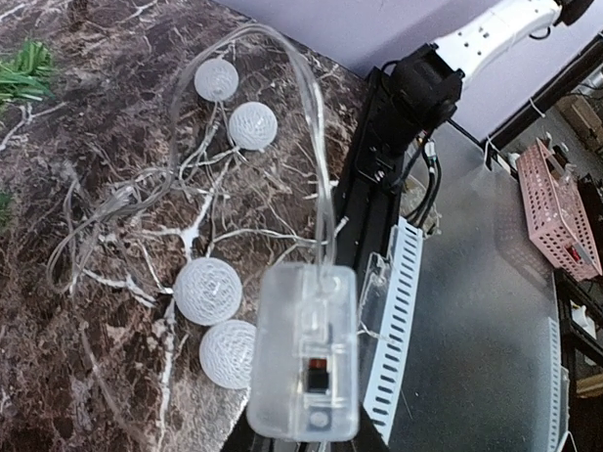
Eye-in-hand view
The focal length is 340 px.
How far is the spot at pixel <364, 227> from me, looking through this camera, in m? approximately 0.374 m
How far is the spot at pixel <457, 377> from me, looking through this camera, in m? approximately 0.326 m
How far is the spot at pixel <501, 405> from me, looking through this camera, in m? approximately 0.333 m
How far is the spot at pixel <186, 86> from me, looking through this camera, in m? approximately 0.361 m
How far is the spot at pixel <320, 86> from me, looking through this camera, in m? approximately 0.472 m
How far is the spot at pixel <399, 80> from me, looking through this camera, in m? approximately 0.362 m
